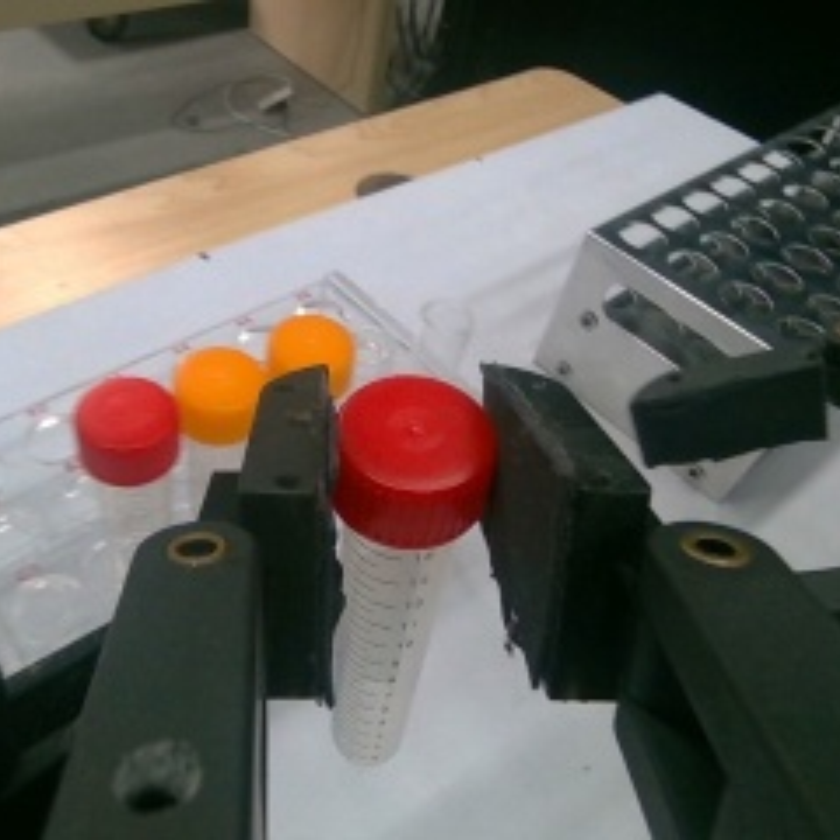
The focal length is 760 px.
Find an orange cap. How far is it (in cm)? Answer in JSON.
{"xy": [218, 376], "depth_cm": 16.5}
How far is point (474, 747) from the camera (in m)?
0.24
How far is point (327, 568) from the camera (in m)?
0.08
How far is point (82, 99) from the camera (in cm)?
192.0
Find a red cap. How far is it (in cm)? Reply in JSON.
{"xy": [414, 425], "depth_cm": 11.0}
